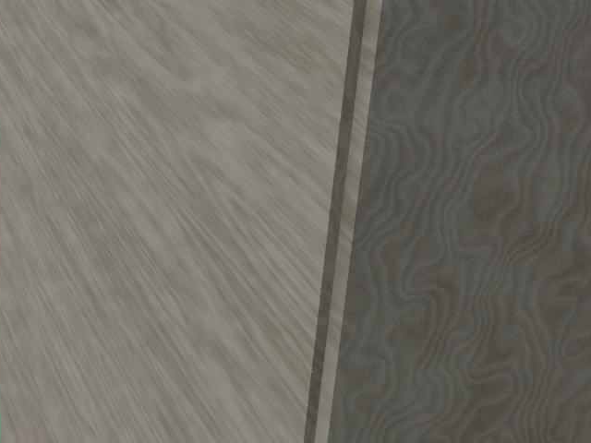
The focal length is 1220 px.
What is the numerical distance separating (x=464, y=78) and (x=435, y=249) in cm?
4.8

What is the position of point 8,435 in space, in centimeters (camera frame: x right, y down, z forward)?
(-18.9, 14.1, 80.0)

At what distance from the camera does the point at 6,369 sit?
783 mm

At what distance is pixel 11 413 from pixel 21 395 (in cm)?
4.6

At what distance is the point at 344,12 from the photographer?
0.971ft

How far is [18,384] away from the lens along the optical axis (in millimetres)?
746

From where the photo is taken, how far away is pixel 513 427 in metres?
0.370

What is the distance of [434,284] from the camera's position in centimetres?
33.2

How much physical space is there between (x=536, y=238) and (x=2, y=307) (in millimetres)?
503

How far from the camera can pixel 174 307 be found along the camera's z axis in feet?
1.458

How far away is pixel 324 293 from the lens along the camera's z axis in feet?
1.072

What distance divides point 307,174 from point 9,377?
497 mm

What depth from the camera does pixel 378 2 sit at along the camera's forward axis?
11.32 inches

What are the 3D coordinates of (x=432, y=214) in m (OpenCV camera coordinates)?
(0.036, -0.002, 0.320)

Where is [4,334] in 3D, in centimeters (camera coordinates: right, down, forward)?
(-18.7, 7.3, 77.5)

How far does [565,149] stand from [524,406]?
84 millimetres

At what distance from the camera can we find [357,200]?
1.012 feet
